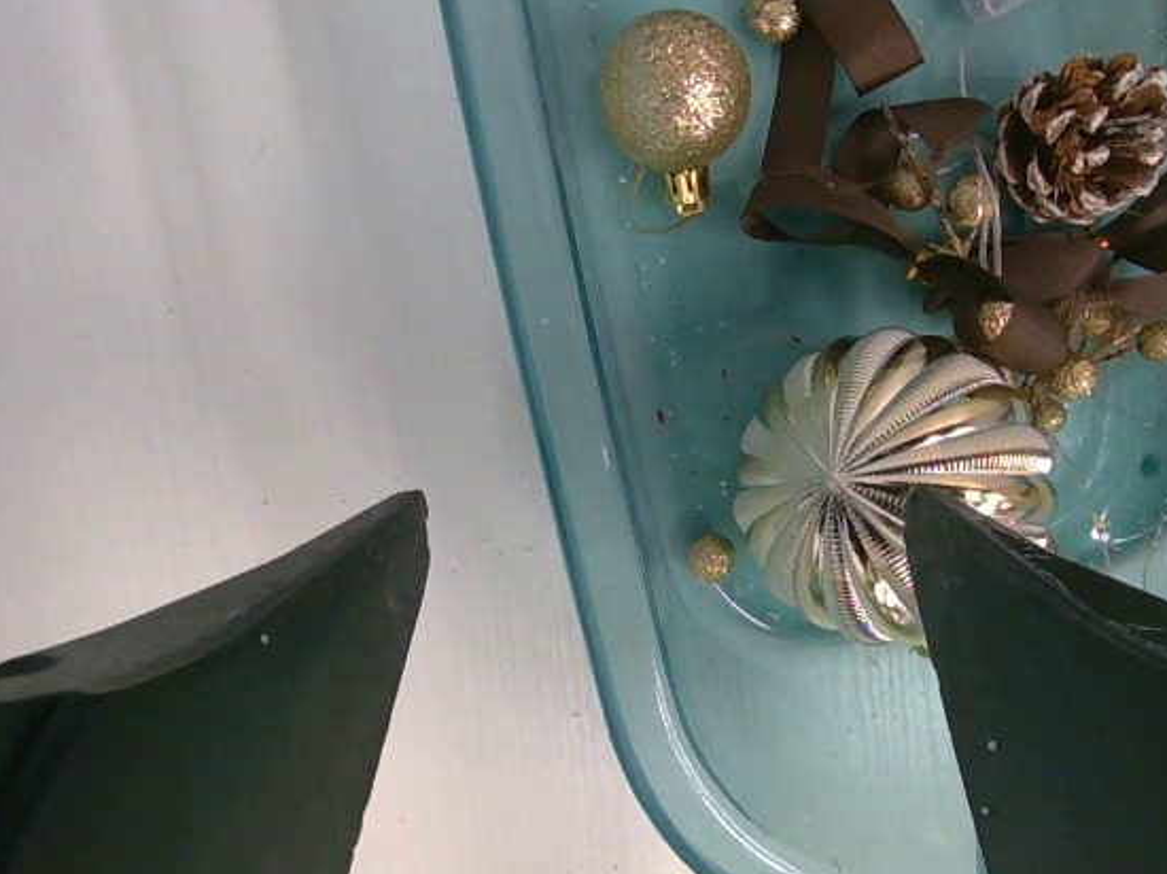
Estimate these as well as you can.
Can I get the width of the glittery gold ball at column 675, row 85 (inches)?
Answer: 1.4
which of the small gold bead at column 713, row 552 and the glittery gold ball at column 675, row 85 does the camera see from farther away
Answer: small gold bead
